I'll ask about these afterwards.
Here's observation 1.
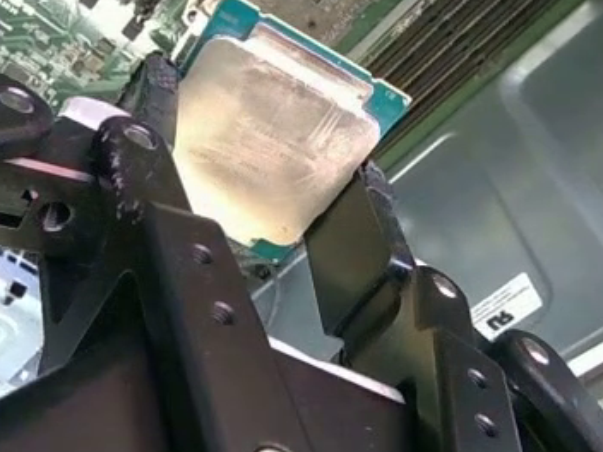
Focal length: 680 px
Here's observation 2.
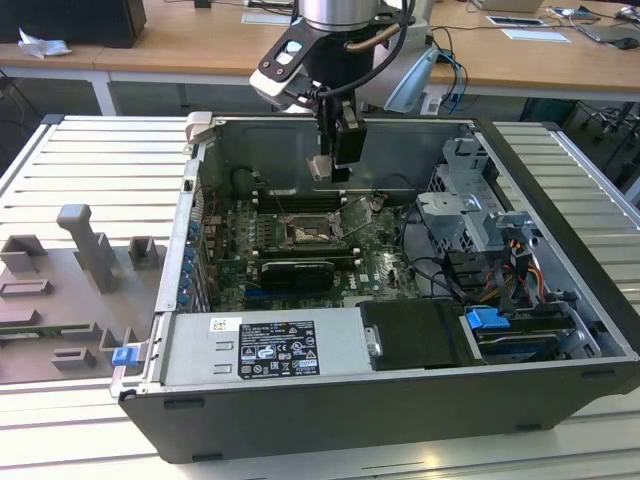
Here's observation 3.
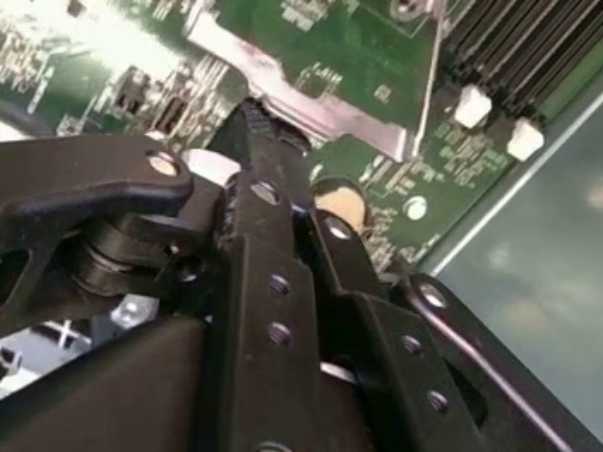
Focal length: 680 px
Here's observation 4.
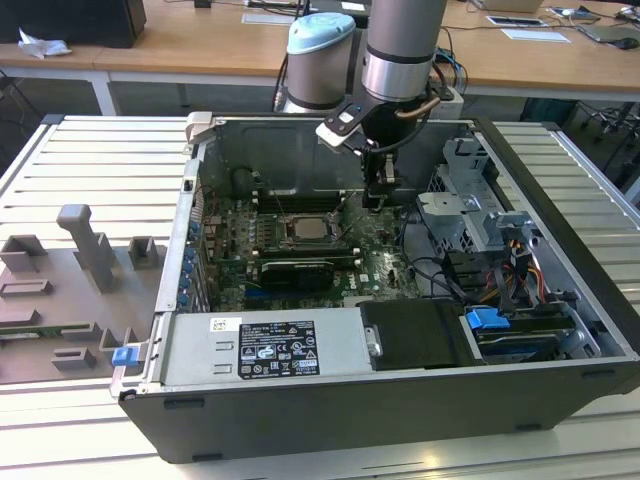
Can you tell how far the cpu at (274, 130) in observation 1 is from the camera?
Around 14.0 cm.

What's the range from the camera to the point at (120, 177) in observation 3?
The camera is 10.2 cm from the point at (120, 177) in observation 3.

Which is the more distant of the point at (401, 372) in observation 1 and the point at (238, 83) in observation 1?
The point at (238, 83) in observation 1, I'd say.

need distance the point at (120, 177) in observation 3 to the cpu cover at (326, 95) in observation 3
It comes to 11.8 cm.

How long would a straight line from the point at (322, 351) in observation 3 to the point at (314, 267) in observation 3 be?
I get 1.7 cm.

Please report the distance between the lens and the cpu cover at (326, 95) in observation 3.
About 20.9 cm from the camera.

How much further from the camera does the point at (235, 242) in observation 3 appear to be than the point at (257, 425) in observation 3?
The gap is 3.3 cm.

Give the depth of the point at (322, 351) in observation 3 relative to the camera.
It's about 10.8 cm away.

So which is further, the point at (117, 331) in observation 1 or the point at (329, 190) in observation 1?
It's the point at (329, 190) in observation 1.

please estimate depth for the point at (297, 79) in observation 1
The depth is 13.4 cm.

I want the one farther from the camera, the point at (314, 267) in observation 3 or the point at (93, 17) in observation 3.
It's the point at (93, 17) in observation 3.

